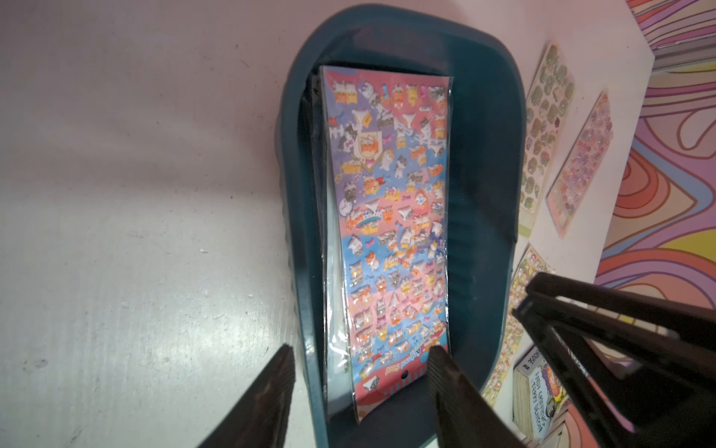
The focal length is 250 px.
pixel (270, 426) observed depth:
7.4 cm.
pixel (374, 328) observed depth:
17.9 cm.
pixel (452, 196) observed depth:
22.1 cm.
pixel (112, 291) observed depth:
12.2 cm.
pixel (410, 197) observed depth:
17.9 cm.
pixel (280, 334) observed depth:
17.3 cm.
